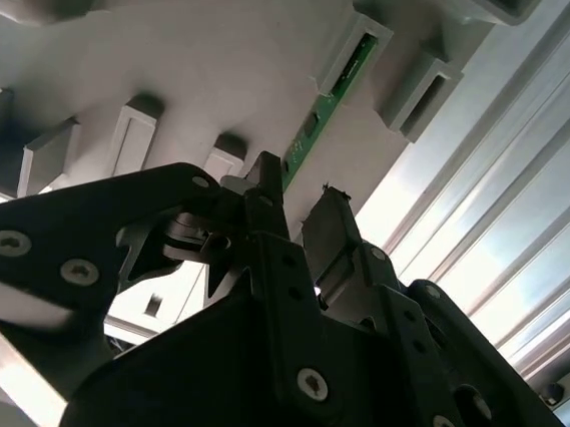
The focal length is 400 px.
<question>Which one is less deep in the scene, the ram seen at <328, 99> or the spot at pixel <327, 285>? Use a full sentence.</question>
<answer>Weighing the ram seen at <328, 99> against the spot at pixel <327, 285> for camera distance, the nearer is the spot at pixel <327, 285>.</answer>
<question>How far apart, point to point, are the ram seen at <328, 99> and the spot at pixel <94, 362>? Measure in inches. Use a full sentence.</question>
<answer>The ram seen at <328, 99> and the spot at pixel <94, 362> sit about 5.8 inches from each other.</answer>
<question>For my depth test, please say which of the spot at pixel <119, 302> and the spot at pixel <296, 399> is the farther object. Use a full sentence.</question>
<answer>In terms of distance to the camera, between the spot at pixel <119, 302> and the spot at pixel <296, 399> the larger belongs to the spot at pixel <119, 302>.</answer>
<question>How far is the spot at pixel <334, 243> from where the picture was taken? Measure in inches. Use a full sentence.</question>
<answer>The spot at pixel <334, 243> appears at a camera distance of 5.3 inches.</answer>
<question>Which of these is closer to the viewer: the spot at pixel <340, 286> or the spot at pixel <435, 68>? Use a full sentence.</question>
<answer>Of the spot at pixel <340, 286> and the spot at pixel <435, 68>, the one in front from the camera's view is the spot at pixel <340, 286>.</answer>
